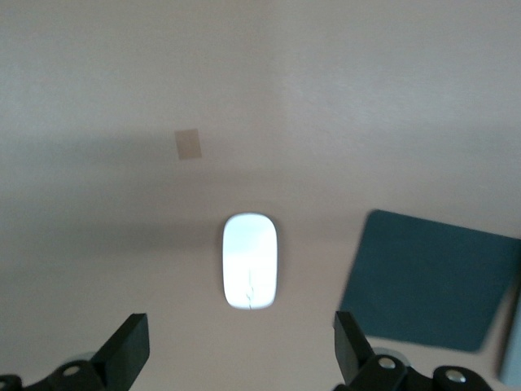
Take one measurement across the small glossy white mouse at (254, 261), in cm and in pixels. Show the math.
Physical size ≈ 5.9 cm
Opposite edges: (223, 261), (277, 261)
Size in pixels = 277 - 223 = 54 px
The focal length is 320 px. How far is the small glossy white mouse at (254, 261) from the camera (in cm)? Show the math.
Distance from the camera = focal length × physical size / size in pixels = 320 × 5.9 / 54 = 35.0 cm
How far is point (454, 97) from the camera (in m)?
0.33
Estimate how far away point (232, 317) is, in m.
0.38
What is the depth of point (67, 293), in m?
0.36
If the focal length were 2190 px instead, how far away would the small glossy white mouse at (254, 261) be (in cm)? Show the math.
Distance from the camera = focal length × physical size / size in pixels = 2190 × 5.9 / 54 = 239.3 cm
